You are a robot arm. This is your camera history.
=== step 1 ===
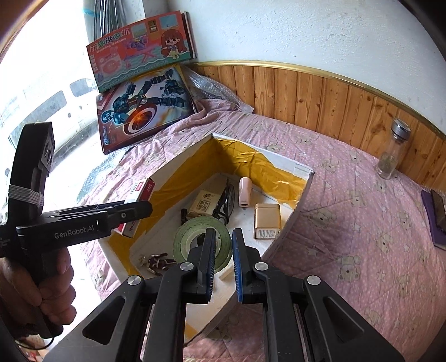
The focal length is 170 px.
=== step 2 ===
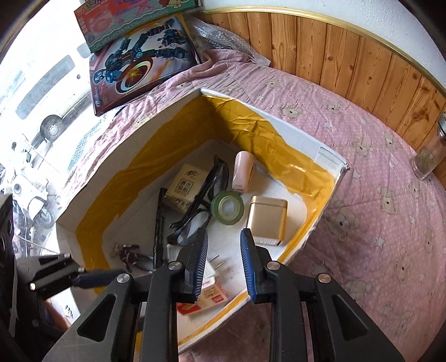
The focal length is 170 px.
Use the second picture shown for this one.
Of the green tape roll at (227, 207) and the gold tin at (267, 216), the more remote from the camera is the green tape roll.
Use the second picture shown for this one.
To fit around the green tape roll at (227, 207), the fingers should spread 4.4 centimeters.
